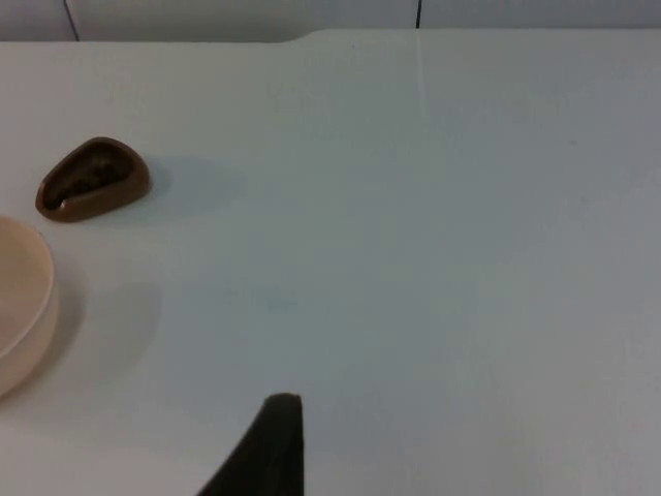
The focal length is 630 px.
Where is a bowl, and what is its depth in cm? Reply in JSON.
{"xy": [21, 311], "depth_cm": 46.9}
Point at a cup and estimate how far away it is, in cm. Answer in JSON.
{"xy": [94, 181], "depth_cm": 52.9}
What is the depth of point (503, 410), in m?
0.41
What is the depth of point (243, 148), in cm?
59.2
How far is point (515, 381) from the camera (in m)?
0.43
